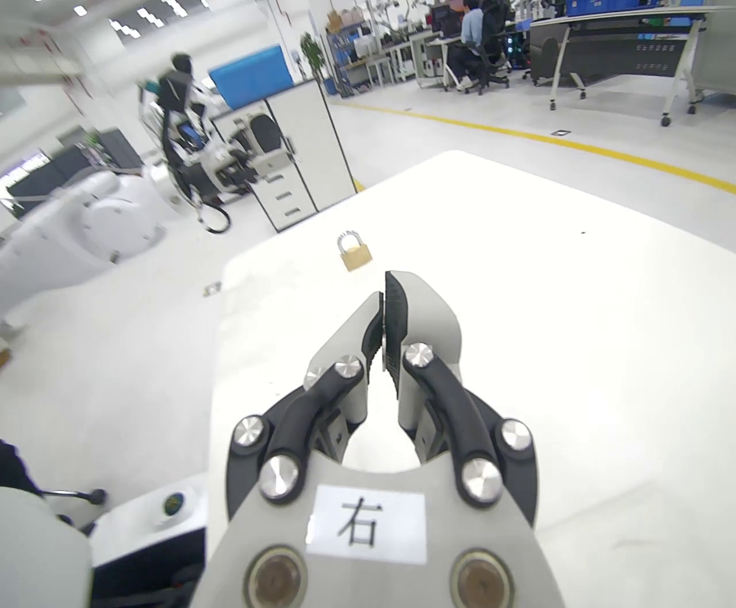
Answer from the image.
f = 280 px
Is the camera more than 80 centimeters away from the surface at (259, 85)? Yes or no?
yes

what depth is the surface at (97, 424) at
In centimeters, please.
137.1 centimeters

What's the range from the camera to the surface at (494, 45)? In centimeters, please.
348.2 centimeters

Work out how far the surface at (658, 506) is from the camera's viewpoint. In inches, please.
6.1 inches

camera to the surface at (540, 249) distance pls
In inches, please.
13.5 inches

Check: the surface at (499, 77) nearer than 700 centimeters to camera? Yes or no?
yes

